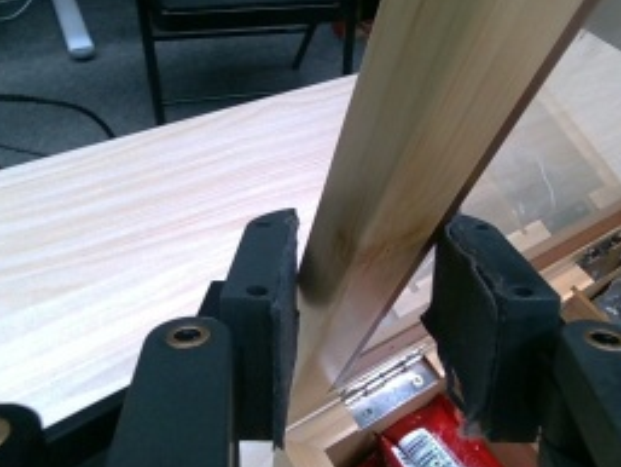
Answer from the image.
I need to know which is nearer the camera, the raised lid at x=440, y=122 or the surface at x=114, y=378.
raised lid at x=440, y=122
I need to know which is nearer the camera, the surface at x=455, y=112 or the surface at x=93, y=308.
surface at x=455, y=112
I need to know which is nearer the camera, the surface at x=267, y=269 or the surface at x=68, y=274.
surface at x=267, y=269
